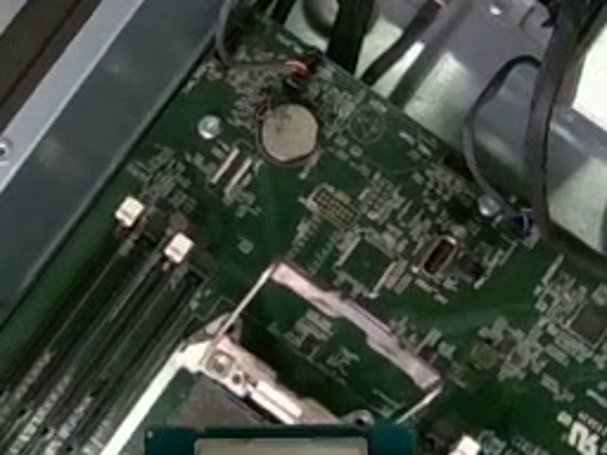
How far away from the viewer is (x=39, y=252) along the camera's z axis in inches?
12.24

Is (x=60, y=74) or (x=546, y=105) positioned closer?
(x=60, y=74)

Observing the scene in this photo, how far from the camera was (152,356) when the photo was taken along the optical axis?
32.3cm

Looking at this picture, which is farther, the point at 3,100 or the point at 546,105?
the point at 546,105

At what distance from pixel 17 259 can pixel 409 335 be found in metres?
0.135

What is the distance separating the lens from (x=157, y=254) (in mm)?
321

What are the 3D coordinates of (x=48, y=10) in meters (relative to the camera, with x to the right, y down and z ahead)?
(-0.050, -0.042, 0.178)

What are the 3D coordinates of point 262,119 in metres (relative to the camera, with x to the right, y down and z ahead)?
(-0.015, -0.037, 0.322)

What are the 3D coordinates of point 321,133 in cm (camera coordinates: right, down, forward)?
(0.6, -3.3, 32.9)

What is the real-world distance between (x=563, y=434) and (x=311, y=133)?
13.4 cm

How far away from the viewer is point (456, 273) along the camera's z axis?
0.331 m

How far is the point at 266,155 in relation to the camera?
32.8 cm

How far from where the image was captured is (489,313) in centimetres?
33.2

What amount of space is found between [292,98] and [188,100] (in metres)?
0.037

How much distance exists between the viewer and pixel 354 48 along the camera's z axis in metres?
0.342

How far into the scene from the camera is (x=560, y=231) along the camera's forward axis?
0.322 metres

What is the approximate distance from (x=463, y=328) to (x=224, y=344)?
0.083m

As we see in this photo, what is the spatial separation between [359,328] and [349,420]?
3.1 cm

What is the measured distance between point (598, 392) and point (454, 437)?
0.053 m

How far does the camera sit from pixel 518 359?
13.07 inches
